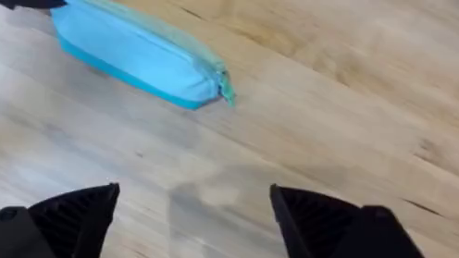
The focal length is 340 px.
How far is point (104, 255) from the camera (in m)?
0.477
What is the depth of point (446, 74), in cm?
45.5
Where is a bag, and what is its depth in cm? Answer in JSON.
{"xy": [122, 41], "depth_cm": 39.8}
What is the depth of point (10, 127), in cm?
48.5
